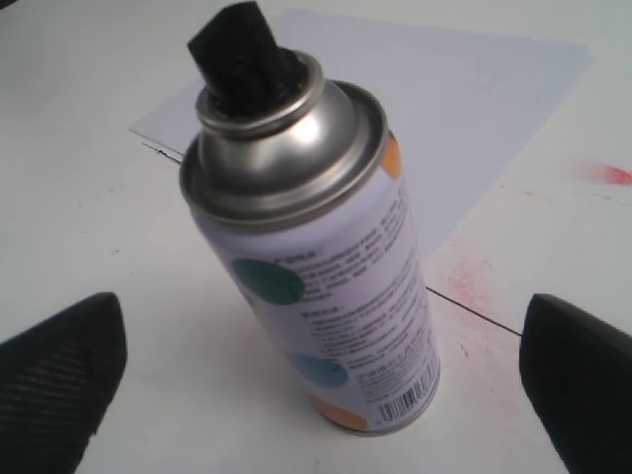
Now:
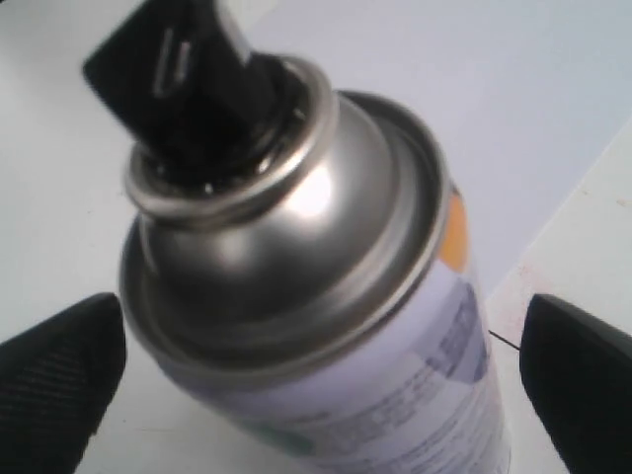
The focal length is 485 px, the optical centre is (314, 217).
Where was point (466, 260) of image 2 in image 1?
[398, 176]
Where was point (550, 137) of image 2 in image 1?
[478, 146]
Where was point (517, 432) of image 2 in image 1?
[446, 358]
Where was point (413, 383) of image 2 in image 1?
[365, 243]
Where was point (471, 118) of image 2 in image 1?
[417, 131]
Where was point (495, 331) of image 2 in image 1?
[431, 287]
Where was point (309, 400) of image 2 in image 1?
[305, 245]
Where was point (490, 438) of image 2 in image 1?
[420, 332]
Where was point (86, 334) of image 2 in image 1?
on the gripper
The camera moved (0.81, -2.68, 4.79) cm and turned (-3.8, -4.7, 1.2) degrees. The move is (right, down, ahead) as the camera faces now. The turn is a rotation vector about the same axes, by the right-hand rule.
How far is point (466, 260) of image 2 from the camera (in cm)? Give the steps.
Same point in image 1: (398, 176)
Lens distortion: small
With the camera's turn undone = (398, 176) rotated by (3.8, 4.7, -1.2) degrees = (439, 140)
Parallax in y = 140 − 260 = -120 px
Pixels from centre = 140 − 217 = -77 px
Depth = (focal length × move down − pixels from centre × move ahead) / parallax = (485 × (-2.68) − (-77) × 4.79) / (-120) = (-1299.8 − (-368.83)) / (-120) = -930.97 / (-120) = 7.8 cm
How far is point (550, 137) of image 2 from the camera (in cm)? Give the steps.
Same point in image 1: (478, 146)
Lens distortion: small
With the camera's turn undone = (478, 146) rotated by (3.8, 4.7, -1.2) degrees = (524, 106)
Parallax in y = 106 − 137 = -31 px
Pixels from centre = 106 − 217 = -111 px
Depth = (focal length × move down − pixels from centre × move ahead) / parallax = (485 × (-2.68) − (-111) × 4.79) / (-31) = (-1299.8 − (-531.69)) / (-31) = -768.11 / (-31) = 24.8 cm
